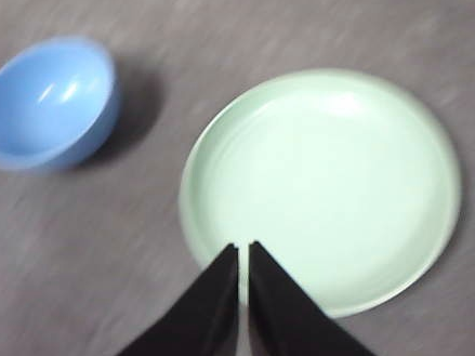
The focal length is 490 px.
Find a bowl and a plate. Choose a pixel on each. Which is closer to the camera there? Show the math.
Bowl: pixel (45, 110), depth ≈ 47.9 cm
Plate: pixel (327, 167), depth ≈ 38.6 cm
Compare the depths: 38.6 < 47.9
Answer: plate
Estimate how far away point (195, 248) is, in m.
0.385
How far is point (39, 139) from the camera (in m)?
0.461
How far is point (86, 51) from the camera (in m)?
0.458
